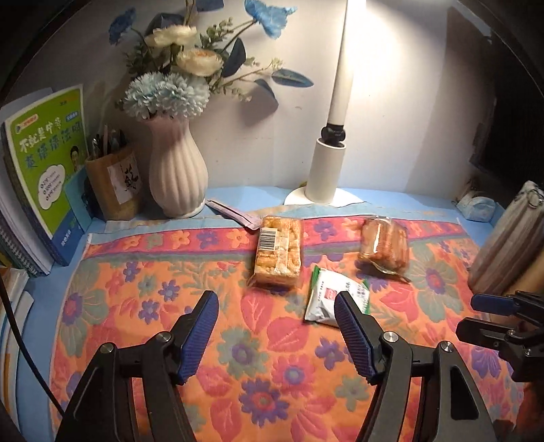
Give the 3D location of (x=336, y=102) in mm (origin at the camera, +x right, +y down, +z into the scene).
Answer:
(87, -188, 231)

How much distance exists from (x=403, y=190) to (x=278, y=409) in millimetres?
519

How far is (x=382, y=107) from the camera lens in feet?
0.975

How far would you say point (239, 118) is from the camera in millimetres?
299

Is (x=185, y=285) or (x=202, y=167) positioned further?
(x=202, y=167)

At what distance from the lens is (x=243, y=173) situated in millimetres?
375

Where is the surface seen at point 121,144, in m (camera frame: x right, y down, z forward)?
(-0.253, -0.159, 0.254)

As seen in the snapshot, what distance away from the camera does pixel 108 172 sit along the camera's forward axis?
0.234 meters

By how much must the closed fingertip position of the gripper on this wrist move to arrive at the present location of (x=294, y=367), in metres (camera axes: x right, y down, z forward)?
(0.020, 0.081, 0.035)

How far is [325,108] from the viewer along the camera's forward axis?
11.79 inches

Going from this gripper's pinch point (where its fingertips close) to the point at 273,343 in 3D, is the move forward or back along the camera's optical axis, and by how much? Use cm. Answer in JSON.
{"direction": "forward", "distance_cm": 5.1}

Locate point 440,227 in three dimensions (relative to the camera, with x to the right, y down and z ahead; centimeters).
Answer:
(34.4, -2.6, 33.0)

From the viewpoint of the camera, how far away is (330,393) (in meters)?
0.146

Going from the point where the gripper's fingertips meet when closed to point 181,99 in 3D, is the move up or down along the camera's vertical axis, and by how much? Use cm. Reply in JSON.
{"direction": "up", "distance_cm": 18.4}

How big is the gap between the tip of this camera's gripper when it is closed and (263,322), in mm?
82

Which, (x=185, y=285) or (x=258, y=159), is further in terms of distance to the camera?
(x=258, y=159)

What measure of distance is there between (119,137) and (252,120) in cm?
23.3

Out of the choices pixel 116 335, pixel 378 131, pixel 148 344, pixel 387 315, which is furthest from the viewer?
pixel 378 131

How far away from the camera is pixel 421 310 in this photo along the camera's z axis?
0.682ft

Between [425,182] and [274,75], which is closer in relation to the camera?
[274,75]

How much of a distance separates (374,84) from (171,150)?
0.356m

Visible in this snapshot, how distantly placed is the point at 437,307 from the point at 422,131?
36.9 centimetres

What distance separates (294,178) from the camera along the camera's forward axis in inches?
15.52

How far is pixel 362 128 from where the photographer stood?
32.8 centimetres

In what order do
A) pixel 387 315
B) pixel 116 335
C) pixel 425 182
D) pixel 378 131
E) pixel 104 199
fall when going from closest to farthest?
pixel 116 335 < pixel 387 315 < pixel 104 199 < pixel 378 131 < pixel 425 182

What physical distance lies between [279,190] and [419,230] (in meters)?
0.275

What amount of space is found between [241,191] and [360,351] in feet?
1.145
